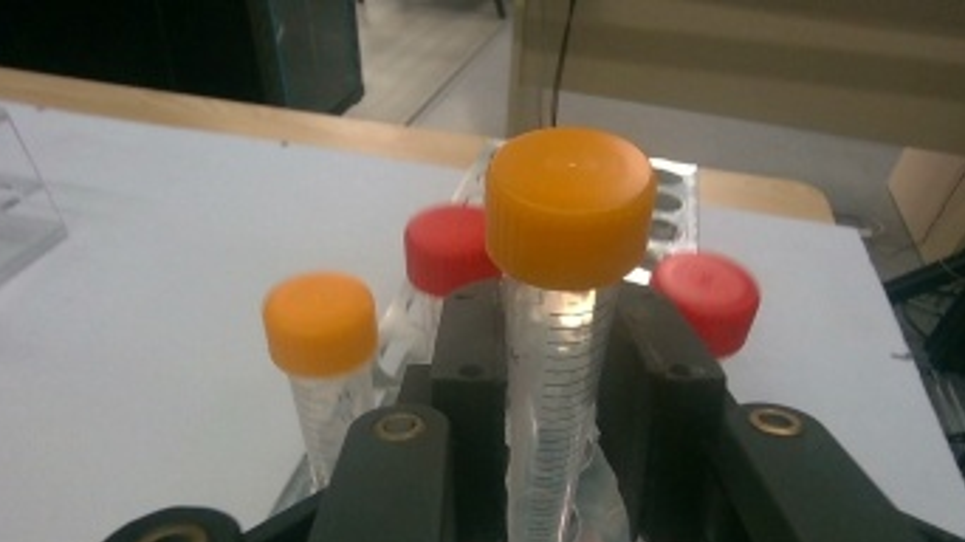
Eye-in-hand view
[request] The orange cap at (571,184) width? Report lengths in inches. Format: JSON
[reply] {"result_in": 0.7}
